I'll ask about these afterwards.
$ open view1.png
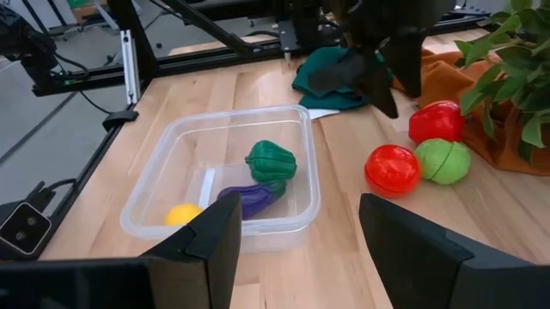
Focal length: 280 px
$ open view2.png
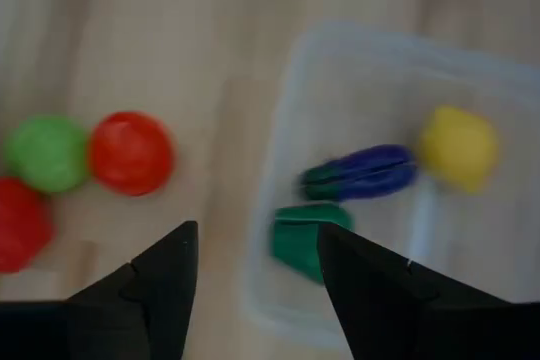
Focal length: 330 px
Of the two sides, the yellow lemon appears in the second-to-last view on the left.
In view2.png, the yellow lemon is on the right.
